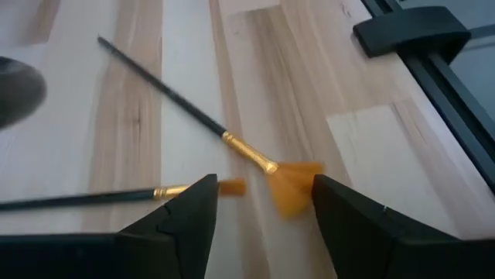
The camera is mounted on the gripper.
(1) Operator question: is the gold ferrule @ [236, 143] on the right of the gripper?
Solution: No
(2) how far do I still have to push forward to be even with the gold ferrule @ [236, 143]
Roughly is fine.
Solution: Approximately 2 cm
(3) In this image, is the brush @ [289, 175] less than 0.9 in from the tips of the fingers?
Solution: Yes
